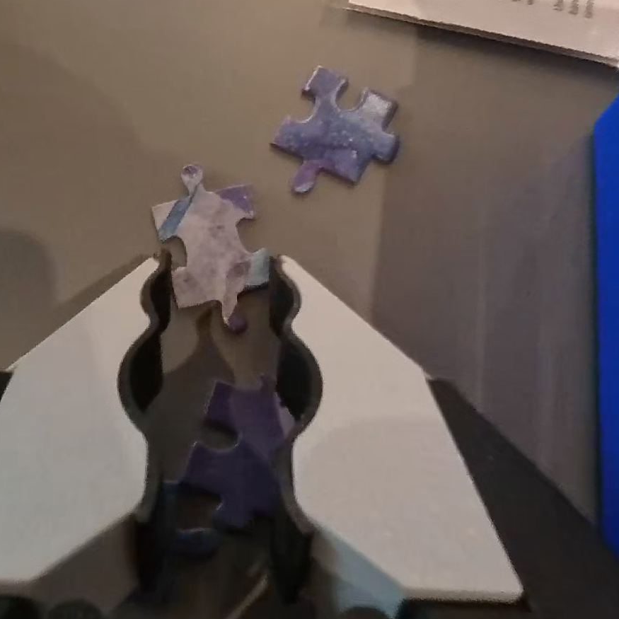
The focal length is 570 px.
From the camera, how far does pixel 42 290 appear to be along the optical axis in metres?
0.144

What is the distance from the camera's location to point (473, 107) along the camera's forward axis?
179 mm

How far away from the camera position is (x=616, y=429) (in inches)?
5.83

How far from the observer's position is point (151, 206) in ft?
0.510

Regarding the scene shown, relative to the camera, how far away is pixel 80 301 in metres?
0.145

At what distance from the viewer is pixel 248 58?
0.566ft

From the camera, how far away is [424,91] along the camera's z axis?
0.178 metres

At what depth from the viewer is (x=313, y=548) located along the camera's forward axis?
0.072 meters
